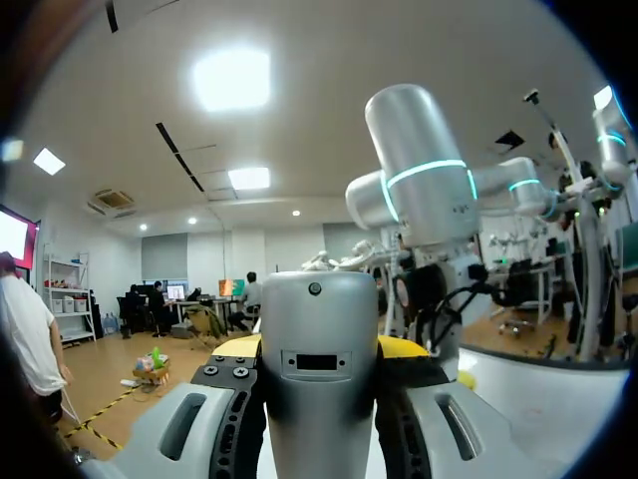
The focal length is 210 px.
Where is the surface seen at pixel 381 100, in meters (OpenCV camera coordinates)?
(0.064, -0.165, 0.190)

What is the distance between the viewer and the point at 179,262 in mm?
4317

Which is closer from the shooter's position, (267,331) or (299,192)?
(267,331)

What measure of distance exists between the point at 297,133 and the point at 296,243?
312.7 cm

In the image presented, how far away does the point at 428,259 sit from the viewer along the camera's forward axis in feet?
0.69

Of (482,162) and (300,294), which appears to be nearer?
(300,294)

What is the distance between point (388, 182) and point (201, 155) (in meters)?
2.71

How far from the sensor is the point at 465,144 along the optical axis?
2.26m

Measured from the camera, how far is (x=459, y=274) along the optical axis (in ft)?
0.58

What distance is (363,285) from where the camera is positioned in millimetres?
79

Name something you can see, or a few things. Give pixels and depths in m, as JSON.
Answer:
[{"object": "probe", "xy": [319, 368], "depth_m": 0.069}]

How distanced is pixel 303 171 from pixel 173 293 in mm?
4097

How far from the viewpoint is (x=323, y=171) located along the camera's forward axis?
3.09 meters

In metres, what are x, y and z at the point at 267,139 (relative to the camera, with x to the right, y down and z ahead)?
(-0.656, -1.252, 2.166)

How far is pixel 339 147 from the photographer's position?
99.05 inches

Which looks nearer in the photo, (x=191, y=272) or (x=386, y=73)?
(x=386, y=73)

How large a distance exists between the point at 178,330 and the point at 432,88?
5.46 m

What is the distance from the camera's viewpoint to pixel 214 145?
2024 mm
